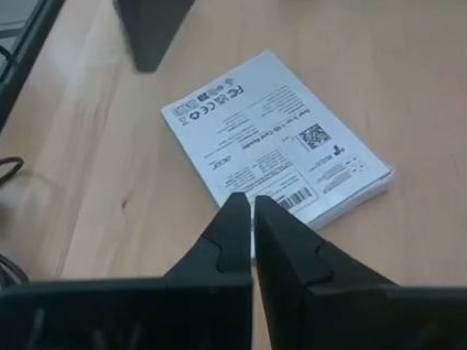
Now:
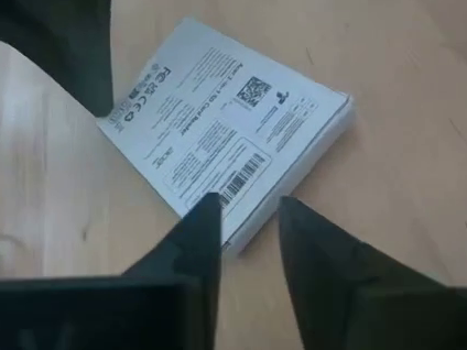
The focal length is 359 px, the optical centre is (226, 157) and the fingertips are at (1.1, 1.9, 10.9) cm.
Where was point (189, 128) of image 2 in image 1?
[250, 146]
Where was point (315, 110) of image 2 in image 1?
[363, 170]
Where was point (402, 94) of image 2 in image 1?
[437, 183]
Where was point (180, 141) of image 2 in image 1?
[239, 154]
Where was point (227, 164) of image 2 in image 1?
[278, 188]
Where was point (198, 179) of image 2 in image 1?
[250, 191]
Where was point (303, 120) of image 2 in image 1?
[351, 175]
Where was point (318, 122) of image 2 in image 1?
[363, 181]
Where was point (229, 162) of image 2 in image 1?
[281, 186]
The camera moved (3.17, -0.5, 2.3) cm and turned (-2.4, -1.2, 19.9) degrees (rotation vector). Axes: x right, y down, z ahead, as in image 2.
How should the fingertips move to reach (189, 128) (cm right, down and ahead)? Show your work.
In image 1: (250, 146)
Lens distortion: small
With the camera's turn undone = (250, 146) rotated by (2.4, 1.2, -19.9) degrees = (250, 122)
Shift in x = 250 - 189 = 61 px
Pixels from centre = 250 - 226 = 24 px
Depth = (focal length * move right - pixels from centre * move ahead) / shift = (359 * 3.17 - 24 * 2.3) / 61 = (1138.03 - 55.2) / 61 = 1082.83 / 61 = 17.8 cm
Right of the camera = (x - centre x) * depth / focal length = (189 - 226) * 17.8 / 359 = -1.8 cm
Down from the camera = (y - centre y) * depth / focal length = (128 - 157) * 17.8 / 359 = -1.4 cm
From the fingertips = (right, down, depth) - fingertips = (-1.8, -1.4, 17.8) - (1.1, 1.9, 10.9) = (-2.9, -3.3, 6.9) cm
Between the fingers? no
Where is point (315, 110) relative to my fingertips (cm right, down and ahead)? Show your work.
In image 1: (363, 170)
Lens distortion: small
With the camera's turn undone = (363, 170) rotated by (2.4, 1.2, -19.9) degrees = (365, 106)
Shift in x = 365 - 315 = 50 px
Pixels from centre = 365 - 226 = 139 px
Depth = (focal length * move right - pixels from centre * move ahead) / shift = (359 * 3.17 - 139 * 2.3) / 50 = (1138.03 - 319.7) / 50 = 818.33 / 50 = 16.4 cm
Right of the camera = (x - centre x) * depth / focal length = (315 - 226) * 16.4 / 359 = 4.1 cm
Down from the camera = (y - centre y) * depth / focal length = (110 - 157) * 16.4 / 359 = -2.1 cm
From the fingertips = (right, down, depth) - fingertips = (4.1, -2.1, 16.4) - (1.1, 1.9, 10.9) = (3.0, -4.0, 5.5) cm
Between the fingers? no
